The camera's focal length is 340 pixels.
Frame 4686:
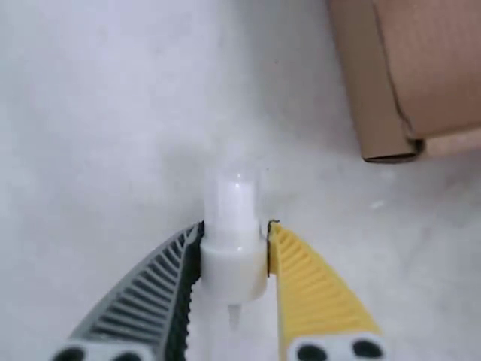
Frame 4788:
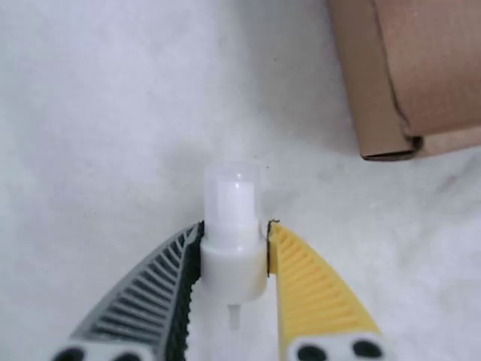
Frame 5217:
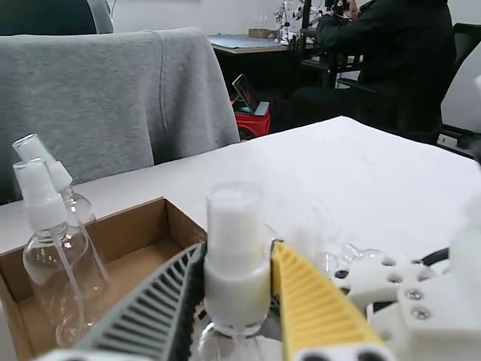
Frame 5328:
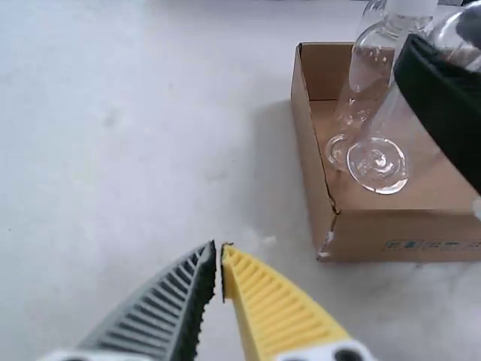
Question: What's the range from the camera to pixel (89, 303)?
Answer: Looks like 187 mm.

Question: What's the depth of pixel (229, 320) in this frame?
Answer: Roughly 182 mm.

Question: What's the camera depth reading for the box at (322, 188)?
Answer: It's roughly 184 mm from the lens.

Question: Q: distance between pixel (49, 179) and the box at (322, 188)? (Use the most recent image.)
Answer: Straight line: 188 mm.

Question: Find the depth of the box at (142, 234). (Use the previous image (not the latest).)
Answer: About 346 mm from the camera.

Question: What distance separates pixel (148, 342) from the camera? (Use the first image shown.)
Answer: 78 mm, roughly.

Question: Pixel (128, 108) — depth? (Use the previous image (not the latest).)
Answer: It's 465 mm away.

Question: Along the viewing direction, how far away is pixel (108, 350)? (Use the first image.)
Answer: 72 mm from the camera.

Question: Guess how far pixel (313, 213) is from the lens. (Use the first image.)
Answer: Roughly 138 mm from the viewpoint.

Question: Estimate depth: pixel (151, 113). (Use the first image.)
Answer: Depth: 146 mm.

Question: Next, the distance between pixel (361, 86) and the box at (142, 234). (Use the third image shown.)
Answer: About 1437 mm.

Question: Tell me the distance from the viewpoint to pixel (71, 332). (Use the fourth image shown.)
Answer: About 178 mm from the camera.

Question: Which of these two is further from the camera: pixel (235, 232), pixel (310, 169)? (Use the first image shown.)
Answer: Pixel (310, 169) is the farther one.

